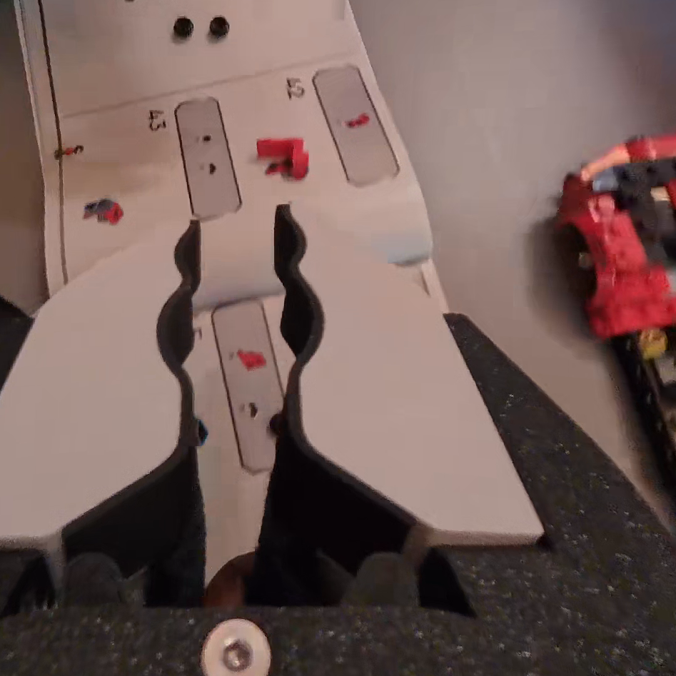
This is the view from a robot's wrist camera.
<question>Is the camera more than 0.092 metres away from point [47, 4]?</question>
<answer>yes</answer>
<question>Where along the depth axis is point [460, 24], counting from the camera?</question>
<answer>about 0.218 metres</answer>
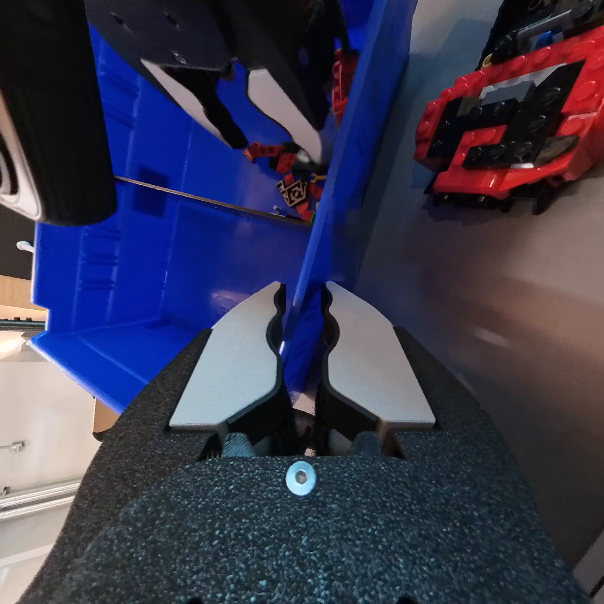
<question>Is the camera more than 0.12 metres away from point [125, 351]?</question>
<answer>yes</answer>
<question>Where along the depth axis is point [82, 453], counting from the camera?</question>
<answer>about 4.142 metres</answer>
